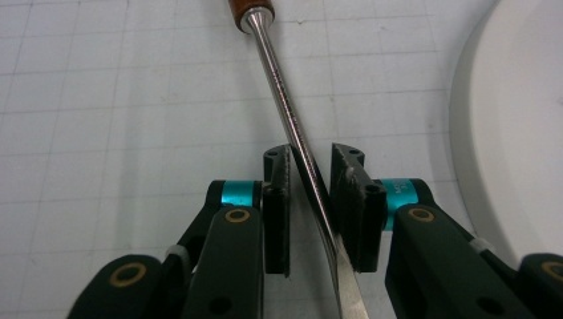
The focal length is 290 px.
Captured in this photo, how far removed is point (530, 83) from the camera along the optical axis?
4.31 inches

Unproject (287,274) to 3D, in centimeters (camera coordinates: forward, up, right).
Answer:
(7.8, -3.1, 0.2)

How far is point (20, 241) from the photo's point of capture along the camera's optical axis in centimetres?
10.9

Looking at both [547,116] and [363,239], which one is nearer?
[363,239]

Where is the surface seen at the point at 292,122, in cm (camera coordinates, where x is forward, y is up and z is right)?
(9.6, 1.2, 0.4)

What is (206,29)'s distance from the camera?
134 millimetres

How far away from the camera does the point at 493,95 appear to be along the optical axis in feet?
0.356

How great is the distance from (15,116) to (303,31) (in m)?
0.132

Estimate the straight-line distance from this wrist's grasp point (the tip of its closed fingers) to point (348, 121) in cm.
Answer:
3.0

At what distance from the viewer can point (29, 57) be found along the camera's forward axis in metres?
0.133

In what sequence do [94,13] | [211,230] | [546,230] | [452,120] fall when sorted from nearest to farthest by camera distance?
[211,230], [546,230], [452,120], [94,13]

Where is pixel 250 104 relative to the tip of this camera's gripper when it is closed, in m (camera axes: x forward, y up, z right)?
(0.010, 0.030, -0.022)

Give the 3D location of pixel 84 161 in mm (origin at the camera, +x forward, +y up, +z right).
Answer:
(117, -1, -80)

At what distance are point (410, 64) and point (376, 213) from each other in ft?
0.281

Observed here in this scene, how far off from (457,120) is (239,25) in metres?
0.097

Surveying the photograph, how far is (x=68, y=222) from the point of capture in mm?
110

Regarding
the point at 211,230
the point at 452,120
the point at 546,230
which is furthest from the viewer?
the point at 452,120

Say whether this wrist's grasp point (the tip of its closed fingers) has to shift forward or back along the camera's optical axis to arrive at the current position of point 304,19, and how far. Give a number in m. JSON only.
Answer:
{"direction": "forward", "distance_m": 0.022}

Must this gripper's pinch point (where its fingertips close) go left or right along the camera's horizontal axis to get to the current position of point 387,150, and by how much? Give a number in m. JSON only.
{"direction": "right", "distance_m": 0.033}

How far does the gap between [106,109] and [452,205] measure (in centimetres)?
14.6

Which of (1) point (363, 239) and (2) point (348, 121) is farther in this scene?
(2) point (348, 121)

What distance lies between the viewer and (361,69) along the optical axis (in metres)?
0.126

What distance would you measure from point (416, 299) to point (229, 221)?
0.143 ft

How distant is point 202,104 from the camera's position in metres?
0.123

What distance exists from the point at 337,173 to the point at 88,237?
96 mm

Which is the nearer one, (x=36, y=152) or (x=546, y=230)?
(x=546, y=230)

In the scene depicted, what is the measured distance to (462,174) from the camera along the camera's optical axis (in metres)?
0.108
